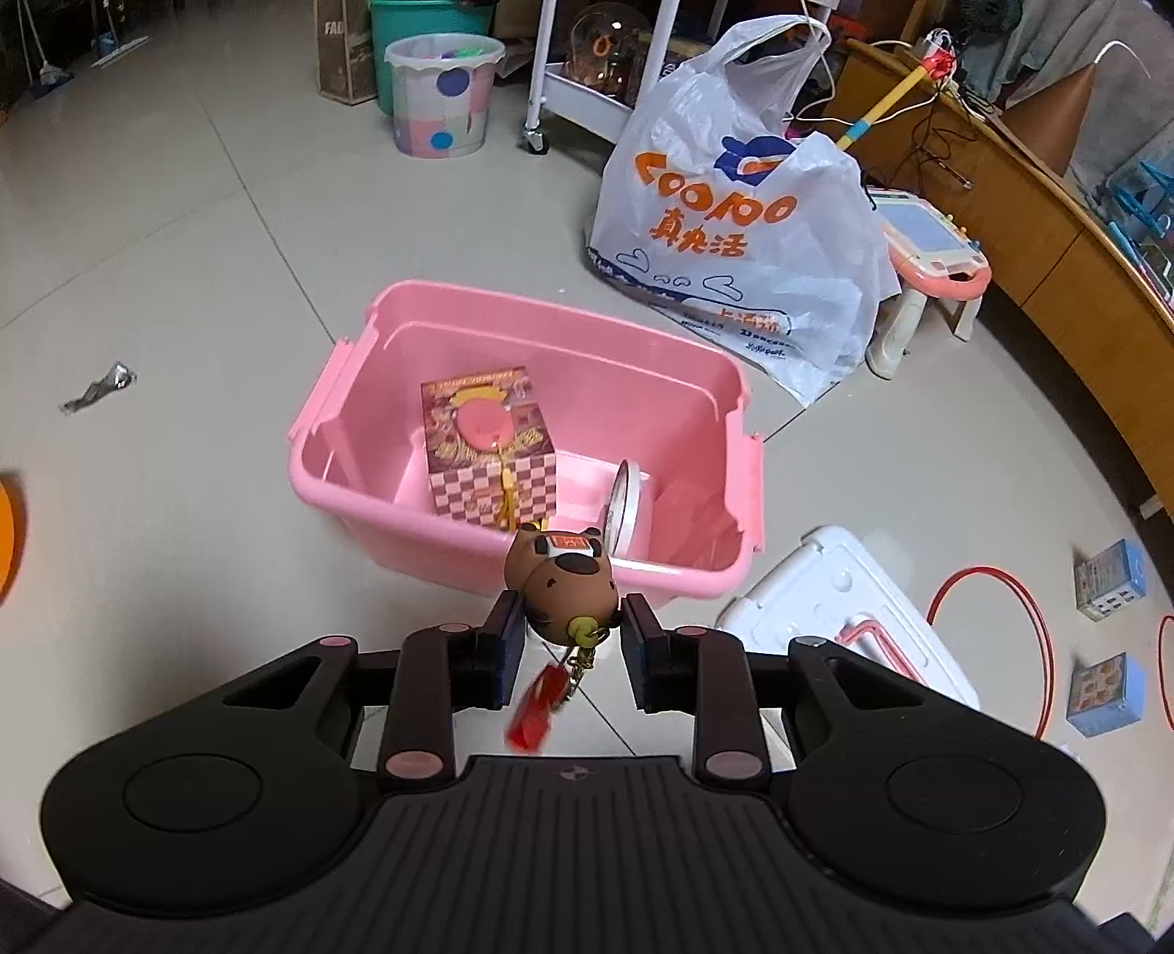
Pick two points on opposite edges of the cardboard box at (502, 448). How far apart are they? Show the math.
True span ≈ 8.3 cm
Opposite edges: (427, 458), (552, 443)
Span in the image = sqrt((552 - 427)^2 + (458 - 443)^2) = 126 px
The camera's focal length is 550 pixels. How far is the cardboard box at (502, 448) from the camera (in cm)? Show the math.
Depth = focal length * true span / span in the image = 550 * 8.3 / 126 = 36.2 cm
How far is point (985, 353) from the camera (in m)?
0.764
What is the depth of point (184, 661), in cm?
34.5
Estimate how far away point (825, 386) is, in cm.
60.9
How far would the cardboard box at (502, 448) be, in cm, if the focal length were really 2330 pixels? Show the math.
Depth = focal length * true span / span in the image = 2330 * 8.3 / 126 = 153.5 cm
